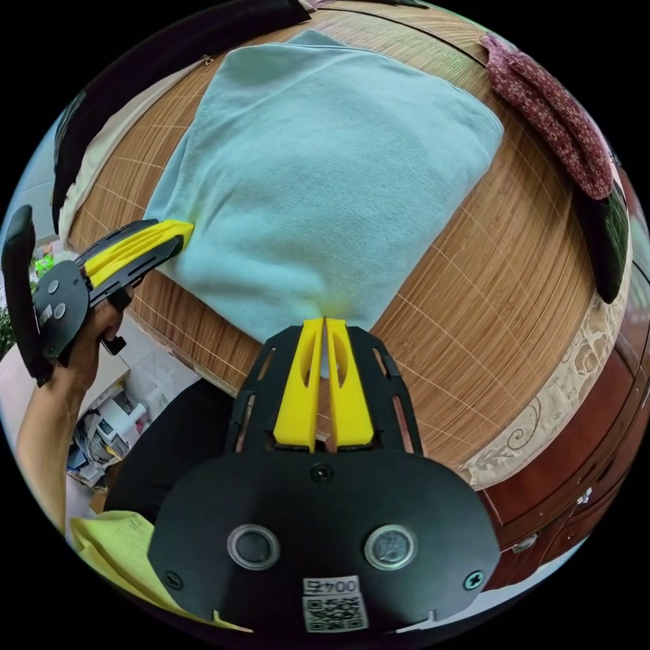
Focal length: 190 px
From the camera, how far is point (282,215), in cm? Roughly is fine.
15 centimeters.

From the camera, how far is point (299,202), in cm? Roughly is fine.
14 centimeters.

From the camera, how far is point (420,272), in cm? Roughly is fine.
21 centimeters.

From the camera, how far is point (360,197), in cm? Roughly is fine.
13 centimeters.

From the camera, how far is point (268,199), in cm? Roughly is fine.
14 centimeters.

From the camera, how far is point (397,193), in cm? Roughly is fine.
12 centimeters.

